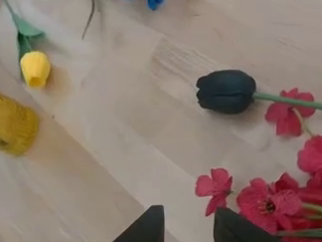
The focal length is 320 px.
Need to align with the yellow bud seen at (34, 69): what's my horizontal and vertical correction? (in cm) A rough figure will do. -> 16 left, then 3 up
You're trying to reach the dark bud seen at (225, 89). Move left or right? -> right
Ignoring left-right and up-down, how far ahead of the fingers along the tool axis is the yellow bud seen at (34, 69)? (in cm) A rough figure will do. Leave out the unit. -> 29
